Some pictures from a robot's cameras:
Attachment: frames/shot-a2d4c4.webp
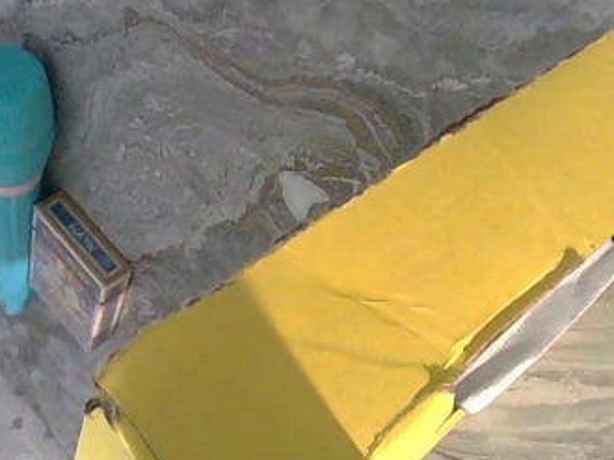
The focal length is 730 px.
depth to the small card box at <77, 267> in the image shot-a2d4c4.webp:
14.5 in
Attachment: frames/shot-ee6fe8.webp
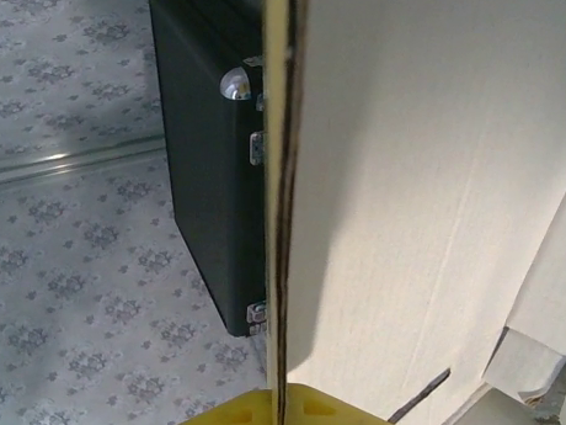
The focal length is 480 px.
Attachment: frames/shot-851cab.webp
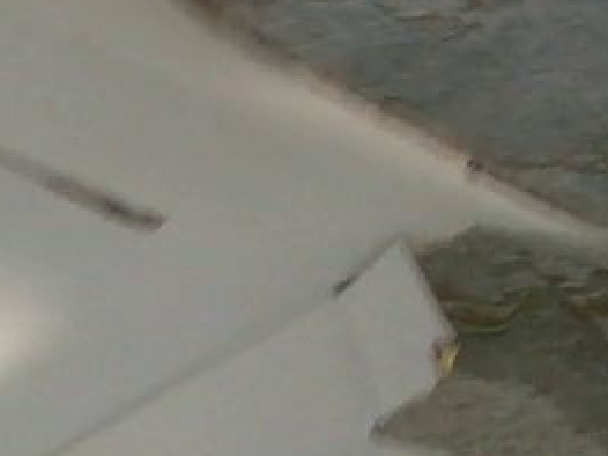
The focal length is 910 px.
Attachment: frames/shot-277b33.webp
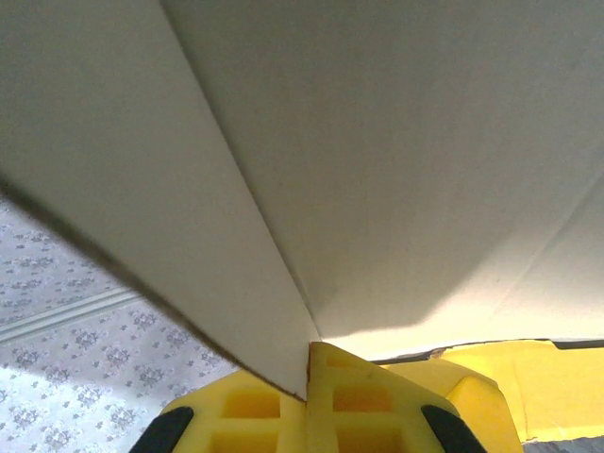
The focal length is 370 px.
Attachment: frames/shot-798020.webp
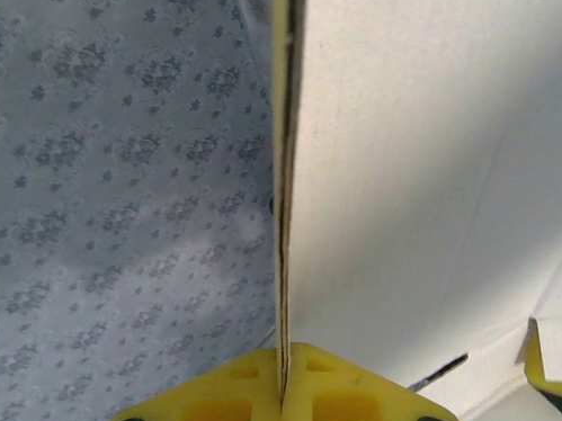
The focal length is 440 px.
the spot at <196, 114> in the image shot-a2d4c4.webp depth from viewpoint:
10.5 in
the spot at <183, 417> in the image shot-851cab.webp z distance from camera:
8.0 in
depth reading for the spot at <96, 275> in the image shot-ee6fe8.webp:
27.2 in
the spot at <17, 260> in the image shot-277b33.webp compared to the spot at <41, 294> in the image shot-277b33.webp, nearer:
the spot at <17, 260> in the image shot-277b33.webp
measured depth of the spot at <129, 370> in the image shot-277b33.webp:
29.2 in
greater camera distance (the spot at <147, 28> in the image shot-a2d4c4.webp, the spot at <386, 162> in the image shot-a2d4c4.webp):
the spot at <147, 28> in the image shot-a2d4c4.webp
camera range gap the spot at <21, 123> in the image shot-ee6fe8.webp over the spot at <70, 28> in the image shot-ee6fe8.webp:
4.8 in
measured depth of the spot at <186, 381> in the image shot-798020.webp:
30.9 in
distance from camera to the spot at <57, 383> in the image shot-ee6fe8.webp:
24.9 in
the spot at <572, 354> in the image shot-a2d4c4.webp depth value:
8.2 in
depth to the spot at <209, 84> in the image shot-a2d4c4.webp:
10.0 in
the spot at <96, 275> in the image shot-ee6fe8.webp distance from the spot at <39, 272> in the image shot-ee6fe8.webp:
3.0 in
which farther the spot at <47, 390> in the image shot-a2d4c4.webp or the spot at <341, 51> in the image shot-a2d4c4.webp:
the spot at <47, 390> in the image shot-a2d4c4.webp
